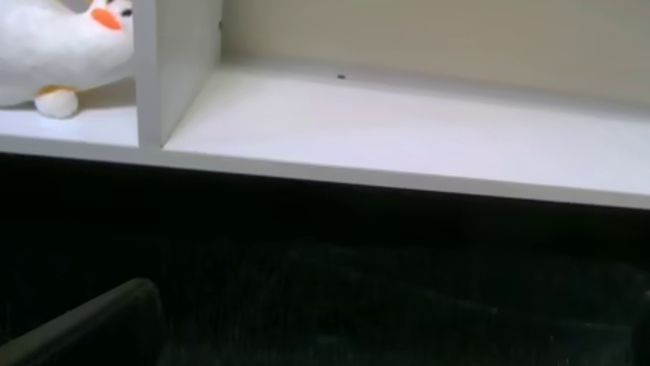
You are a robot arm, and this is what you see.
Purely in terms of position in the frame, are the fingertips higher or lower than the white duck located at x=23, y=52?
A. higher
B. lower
B
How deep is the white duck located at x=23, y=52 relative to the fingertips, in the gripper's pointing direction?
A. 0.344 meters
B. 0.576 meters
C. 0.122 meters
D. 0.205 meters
D
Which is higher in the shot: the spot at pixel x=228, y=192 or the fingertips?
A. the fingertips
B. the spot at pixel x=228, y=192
B
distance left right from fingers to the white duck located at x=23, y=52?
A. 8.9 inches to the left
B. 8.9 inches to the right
A
